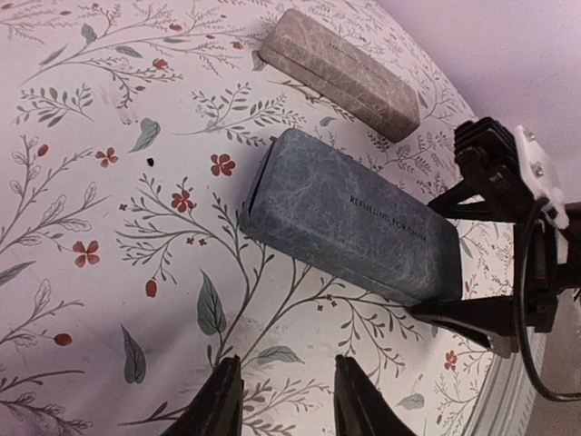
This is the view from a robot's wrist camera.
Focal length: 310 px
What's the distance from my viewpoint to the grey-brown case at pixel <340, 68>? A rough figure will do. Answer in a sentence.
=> Seen from the camera, the grey-brown case at pixel <340, 68> lies at a depth of 24 cm.
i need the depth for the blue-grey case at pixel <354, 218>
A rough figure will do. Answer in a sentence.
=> Looking through the camera, the blue-grey case at pixel <354, 218> is about 17 cm away.
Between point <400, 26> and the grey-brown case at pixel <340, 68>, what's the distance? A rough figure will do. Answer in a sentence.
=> Taking depth into account, point <400, 26> and the grey-brown case at pixel <340, 68> are 46 cm apart.
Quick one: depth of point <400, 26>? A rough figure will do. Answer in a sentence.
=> Relative to the camera, point <400, 26> sits at a depth of 55 cm.
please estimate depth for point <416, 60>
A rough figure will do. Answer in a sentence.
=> The distance between the camera and point <416, 60> comes out to 46 cm.
